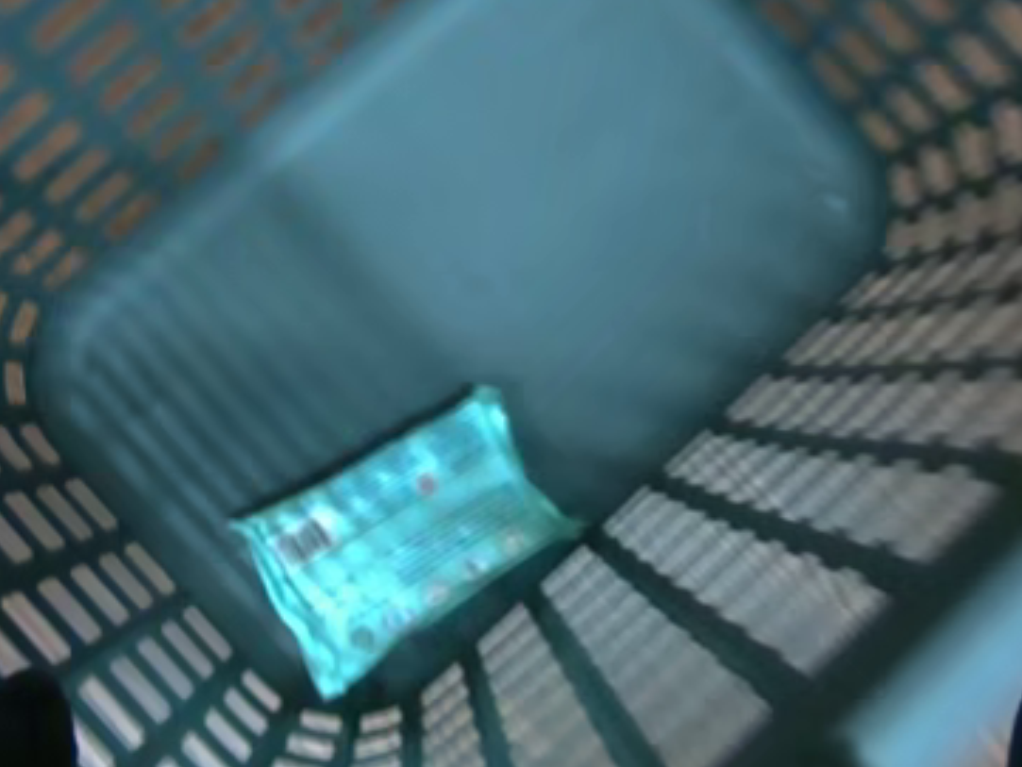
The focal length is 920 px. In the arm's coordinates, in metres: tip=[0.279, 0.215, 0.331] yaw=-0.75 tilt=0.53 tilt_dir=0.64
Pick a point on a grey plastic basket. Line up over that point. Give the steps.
Grey plastic basket: pixel (867, 182)
Where the gripper would land: (449, 518)
Offset right in the image: about 0.189 m
Offset up in the image: about 0.154 m
Image right, in the arm's axes = (cos(yaw), sin(yaw)) = (cos(-0.75), sin(-0.75)) = (0.732, -0.682)
Image up, in the arm's axes = (-sin(yaw), cos(yaw)) = (0.682, 0.732)
Move = offset right * image right + offset up * image up = 0.189 * (0.732, -0.682) + 0.154 * (0.682, 0.732) = (0.243, -0.016) m
New position = tip + move = (0.279, 0.215) + (0.243, -0.016) = (0.522, 0.199) m
Length of the move = sqrt(0.243^2 + (-0.016)^2) = 0.244 m
Lined up already (within 0.02 m)? 0.244 >= 0.02, so no
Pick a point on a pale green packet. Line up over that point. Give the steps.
Pale green packet: pixel (394, 536)
Where the gripper would land: (449, 518)
Offset right in the image: about -0.023 m
Offset up in the image: about -0.008 m
Image right, in the arm's axes = (cos(yaw), sin(yaw)) = (cos(-0.75), sin(-0.75)) = (0.732, -0.682)
Image up, in the arm's axes = (-sin(yaw), cos(yaw)) = (0.682, 0.732)
Move = offset right * image right + offset up * image up = -0.023 * (0.732, -0.682) + (-0.008) * (0.682, 0.732) = (-0.022, 0.010) m
New position = tip + move = (0.279, 0.215) + (-0.022, 0.010) = (0.257, 0.225) m
Length of the move = sqrt((-0.022)^2 + 0.010^2) = 0.024 m
Lined up already (within 0.02 m)? 0.024 >= 0.02, so no
